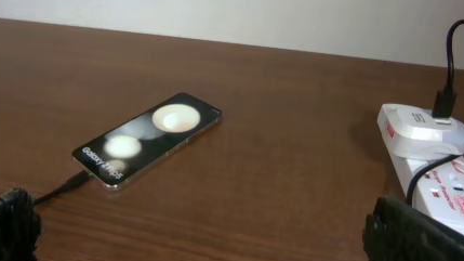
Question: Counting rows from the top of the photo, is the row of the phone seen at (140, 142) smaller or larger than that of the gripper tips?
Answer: smaller

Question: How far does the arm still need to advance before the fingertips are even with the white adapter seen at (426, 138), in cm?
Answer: 20.3

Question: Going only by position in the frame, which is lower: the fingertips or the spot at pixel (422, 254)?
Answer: the spot at pixel (422, 254)

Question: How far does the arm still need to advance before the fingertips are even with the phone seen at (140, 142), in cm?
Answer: 23.7

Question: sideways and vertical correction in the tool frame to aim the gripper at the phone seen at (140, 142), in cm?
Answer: left: 7.0 / down: 14.0

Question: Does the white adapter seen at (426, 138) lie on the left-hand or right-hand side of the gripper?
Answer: right

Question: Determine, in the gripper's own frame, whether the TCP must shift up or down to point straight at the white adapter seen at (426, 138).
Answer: down

